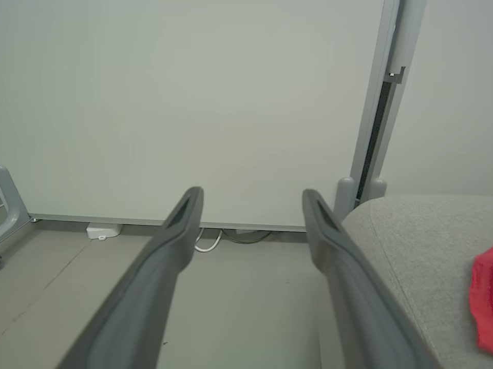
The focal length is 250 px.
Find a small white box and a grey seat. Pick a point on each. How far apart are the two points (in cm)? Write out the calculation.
Small white box: at (100, 231), depth ≈ 77.1 cm
Grey seat: at (422, 233), depth ≈ 27.7 cm
Gap across the image ≈ 67.3 cm
Depth gap = 77.1 − 27.7 = 49.4 cm
Distance = √(gap across the image² + depth gap²) = √(67.3² + 49.4²) = 83.5 cm
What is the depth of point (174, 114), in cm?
57.9
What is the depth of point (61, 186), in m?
0.698
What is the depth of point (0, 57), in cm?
53.7
